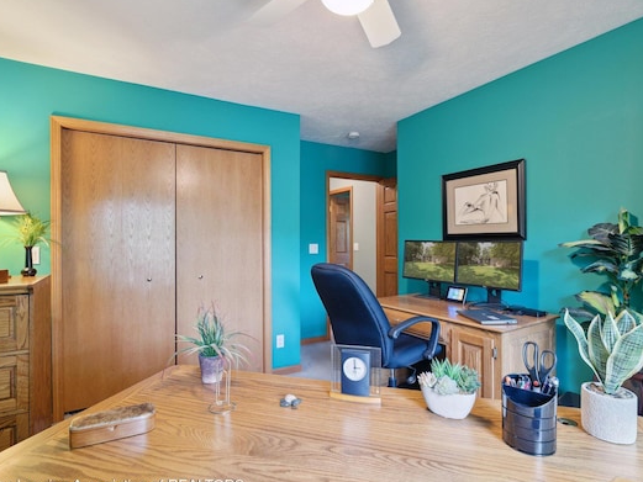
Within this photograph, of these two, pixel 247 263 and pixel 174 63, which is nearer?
pixel 174 63

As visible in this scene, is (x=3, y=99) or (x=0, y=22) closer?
(x=0, y=22)

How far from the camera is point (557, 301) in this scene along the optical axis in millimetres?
2313

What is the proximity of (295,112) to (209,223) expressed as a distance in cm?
136

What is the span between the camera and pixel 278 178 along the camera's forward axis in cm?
331

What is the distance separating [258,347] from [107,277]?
1.40 meters

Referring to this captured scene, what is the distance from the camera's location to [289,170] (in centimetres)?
337

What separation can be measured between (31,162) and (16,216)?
1.29 ft

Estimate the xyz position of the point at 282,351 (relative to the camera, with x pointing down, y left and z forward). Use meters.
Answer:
(1.10, 0.39, 3.34)

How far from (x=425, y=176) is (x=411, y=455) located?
9.37 feet

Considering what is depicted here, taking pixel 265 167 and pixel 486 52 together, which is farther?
pixel 265 167

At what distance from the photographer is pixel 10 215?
2.20 meters

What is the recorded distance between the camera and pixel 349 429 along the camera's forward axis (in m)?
0.89

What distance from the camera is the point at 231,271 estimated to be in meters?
3.09

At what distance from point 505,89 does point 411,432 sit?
8.72 ft

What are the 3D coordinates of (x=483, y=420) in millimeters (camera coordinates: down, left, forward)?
(496, -444, 930)

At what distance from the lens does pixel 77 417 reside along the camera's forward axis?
2.82 feet

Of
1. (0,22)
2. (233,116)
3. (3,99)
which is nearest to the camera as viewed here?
(0,22)

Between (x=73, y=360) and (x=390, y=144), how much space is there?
3939mm

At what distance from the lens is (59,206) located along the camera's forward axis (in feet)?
7.93

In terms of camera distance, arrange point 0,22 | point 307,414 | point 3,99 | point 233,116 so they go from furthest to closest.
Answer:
point 233,116 > point 3,99 > point 0,22 > point 307,414

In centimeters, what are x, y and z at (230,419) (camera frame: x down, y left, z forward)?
(50, 26, 94)

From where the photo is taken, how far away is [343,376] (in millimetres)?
1069
